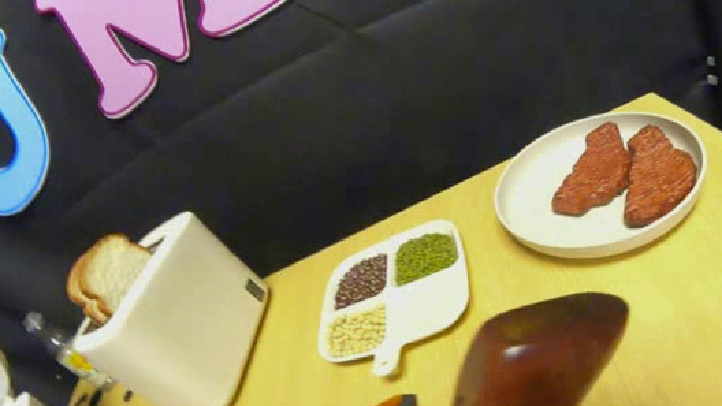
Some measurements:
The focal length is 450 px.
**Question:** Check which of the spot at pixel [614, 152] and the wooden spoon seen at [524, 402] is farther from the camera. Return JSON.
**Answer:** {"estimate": "spot at pixel [614, 152]"}

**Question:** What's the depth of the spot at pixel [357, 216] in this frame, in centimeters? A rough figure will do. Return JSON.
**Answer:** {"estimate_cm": 69}

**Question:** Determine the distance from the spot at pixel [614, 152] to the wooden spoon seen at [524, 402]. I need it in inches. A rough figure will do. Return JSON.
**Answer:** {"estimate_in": 15}

